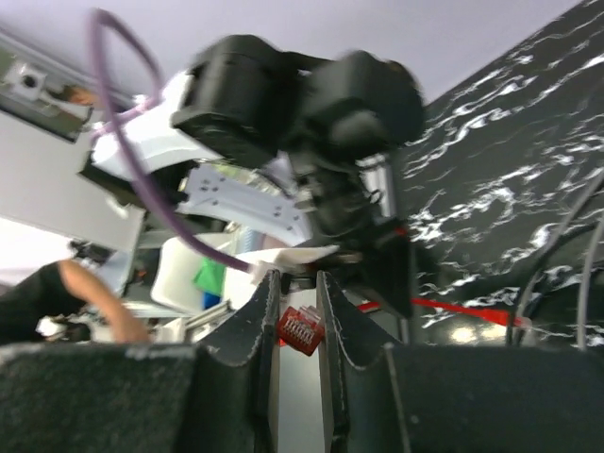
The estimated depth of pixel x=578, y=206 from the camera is 16.2 inches.
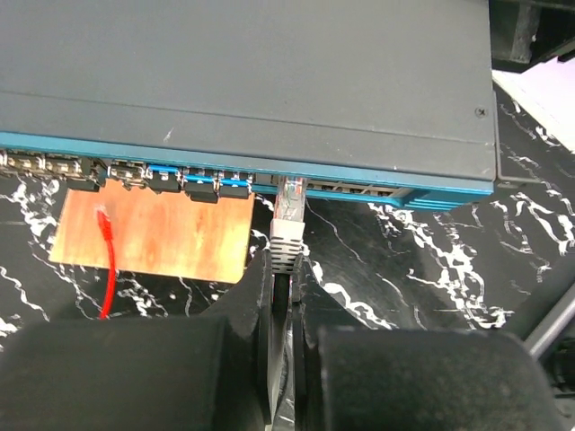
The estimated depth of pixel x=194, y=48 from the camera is 5.6 inches.
